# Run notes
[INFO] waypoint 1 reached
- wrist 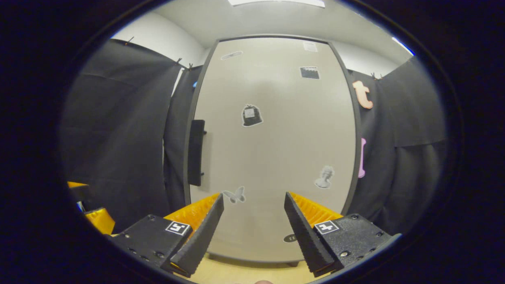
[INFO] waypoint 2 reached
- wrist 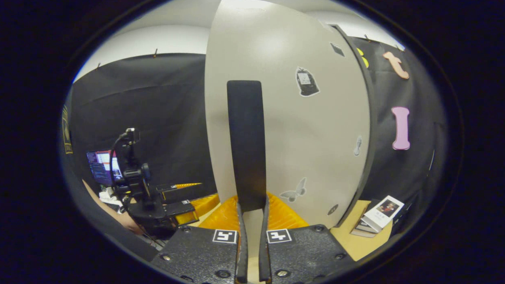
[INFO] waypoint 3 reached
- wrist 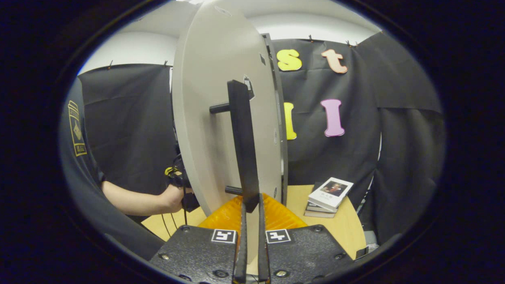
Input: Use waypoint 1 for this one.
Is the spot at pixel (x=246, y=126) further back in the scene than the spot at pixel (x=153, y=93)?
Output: no
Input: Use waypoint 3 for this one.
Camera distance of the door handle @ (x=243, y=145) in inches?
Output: 4.1 inches
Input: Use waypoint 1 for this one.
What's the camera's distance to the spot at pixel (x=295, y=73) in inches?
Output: 10.1 inches
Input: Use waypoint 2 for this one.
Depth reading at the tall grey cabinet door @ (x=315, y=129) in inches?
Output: 6.8 inches
